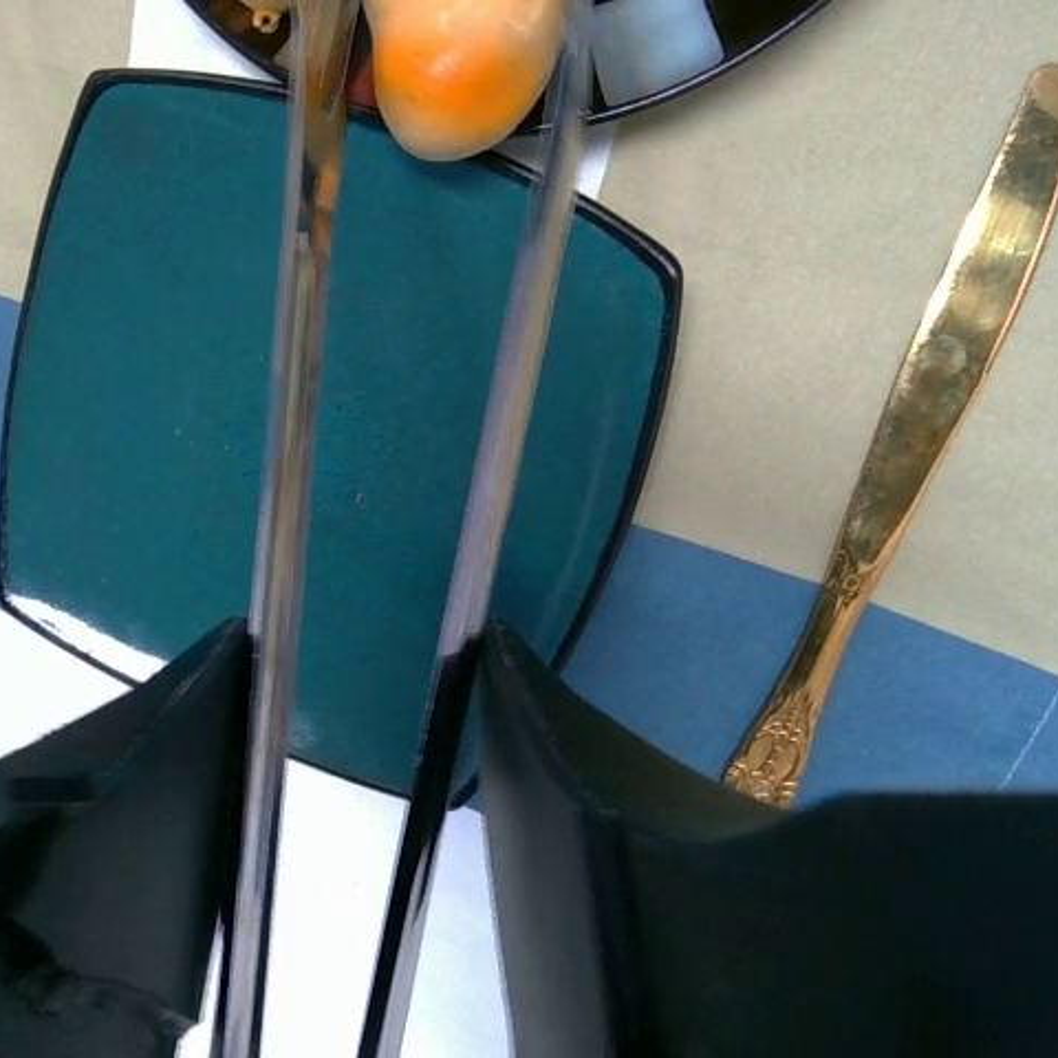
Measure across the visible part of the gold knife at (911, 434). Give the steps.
Real span ≈ 1.8 cm
Edges: (880, 420), (945, 449)
Apparent span = √((945 − 880)² + (449 − 420)²) = 71 px
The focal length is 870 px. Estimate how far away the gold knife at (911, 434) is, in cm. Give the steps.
Depth = focal length × real span ÷ apparent span = 870 × 1.8 ÷ 71 = 22.1 cm
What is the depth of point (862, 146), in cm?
20.6
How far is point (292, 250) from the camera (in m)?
0.229
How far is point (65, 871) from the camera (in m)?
0.065
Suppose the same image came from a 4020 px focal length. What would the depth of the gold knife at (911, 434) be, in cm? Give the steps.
Depth = focal length × real span ÷ apparent span = 4020 × 1.8 ÷ 71 = 101.9 cm
